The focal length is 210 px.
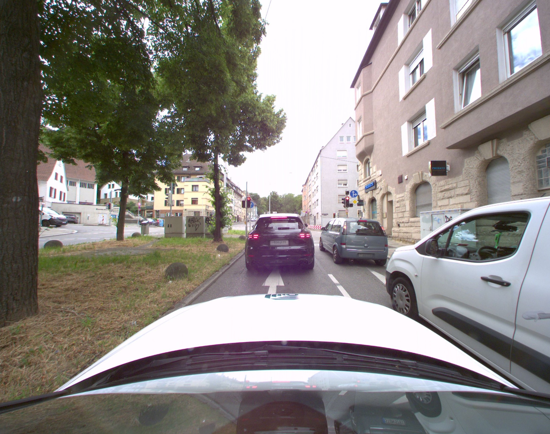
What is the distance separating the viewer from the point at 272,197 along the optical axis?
203 feet

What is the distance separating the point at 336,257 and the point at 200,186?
45849mm

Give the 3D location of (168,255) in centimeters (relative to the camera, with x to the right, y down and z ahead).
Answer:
(-316, 112, 587)

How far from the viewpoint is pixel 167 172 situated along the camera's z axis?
408 inches

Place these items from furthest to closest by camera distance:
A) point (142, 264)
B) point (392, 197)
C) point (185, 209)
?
point (185, 209), point (392, 197), point (142, 264)

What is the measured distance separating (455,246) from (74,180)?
2607 inches

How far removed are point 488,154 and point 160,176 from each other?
43.6 ft

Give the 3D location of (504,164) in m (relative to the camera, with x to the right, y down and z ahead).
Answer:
(7.20, -1.61, 6.57)

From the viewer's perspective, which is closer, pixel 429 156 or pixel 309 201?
pixel 429 156

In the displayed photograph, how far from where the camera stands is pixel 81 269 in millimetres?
4233

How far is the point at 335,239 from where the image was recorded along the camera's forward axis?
719cm

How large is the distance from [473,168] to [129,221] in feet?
167

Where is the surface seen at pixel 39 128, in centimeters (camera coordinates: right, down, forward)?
(-312, -113, 268)

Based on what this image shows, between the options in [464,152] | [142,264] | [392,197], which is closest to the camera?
[142,264]

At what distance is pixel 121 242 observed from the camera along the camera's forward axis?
374 inches

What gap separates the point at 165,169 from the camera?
10.5 metres

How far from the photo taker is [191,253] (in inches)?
269

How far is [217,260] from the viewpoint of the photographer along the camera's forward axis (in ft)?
20.6

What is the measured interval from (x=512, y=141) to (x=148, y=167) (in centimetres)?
1335

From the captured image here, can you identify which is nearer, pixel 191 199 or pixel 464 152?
pixel 464 152

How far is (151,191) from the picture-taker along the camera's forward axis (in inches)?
398

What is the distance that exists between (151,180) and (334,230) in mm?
8251
